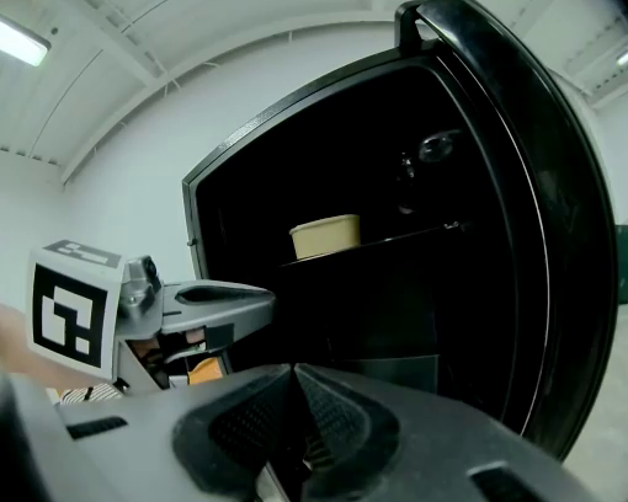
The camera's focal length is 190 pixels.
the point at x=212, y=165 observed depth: 8.2 inches
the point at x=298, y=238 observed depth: 10.3 inches
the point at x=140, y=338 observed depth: 2.9 inches
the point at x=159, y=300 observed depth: 4.3 inches
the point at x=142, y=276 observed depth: 4.5 inches
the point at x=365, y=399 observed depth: 2.3 inches
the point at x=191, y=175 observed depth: 9.0 inches
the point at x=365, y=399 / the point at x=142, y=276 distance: 6.9 inches
